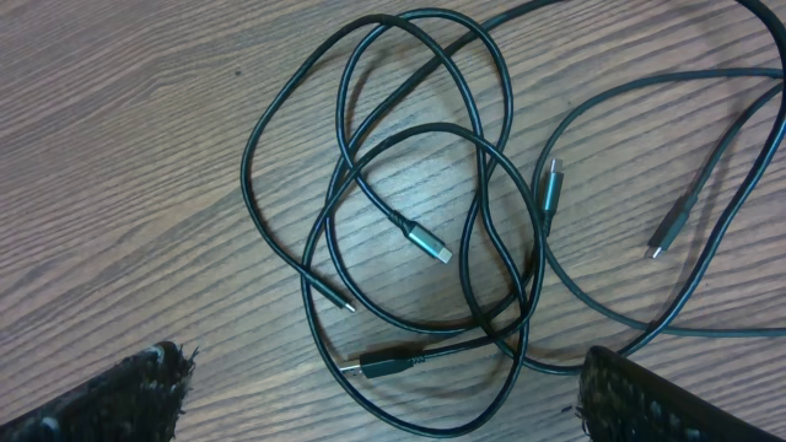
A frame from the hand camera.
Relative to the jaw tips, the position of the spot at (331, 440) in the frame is lower.
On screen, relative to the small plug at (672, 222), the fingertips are lower.
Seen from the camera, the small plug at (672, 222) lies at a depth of 21.7 cm.
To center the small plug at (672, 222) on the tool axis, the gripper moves 15.4 cm to the right and 2.1 cm down.
